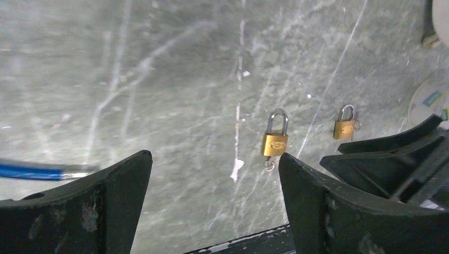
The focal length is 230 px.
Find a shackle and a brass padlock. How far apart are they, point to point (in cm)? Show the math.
Shackle: pixel (279, 111), depth ≈ 32.7 cm
Brass padlock: pixel (345, 125), depth ≈ 37.3 cm
Gap in the image plane ≈ 12.1 cm
Depth gap = 37.3 − 32.7 = 4.6 cm
Distance = √(gap in the image plane² + depth gap²) = √(12.1² + 4.6²) = 12.9 cm
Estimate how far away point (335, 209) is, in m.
0.074
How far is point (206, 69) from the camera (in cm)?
27.1
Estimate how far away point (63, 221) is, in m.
0.068
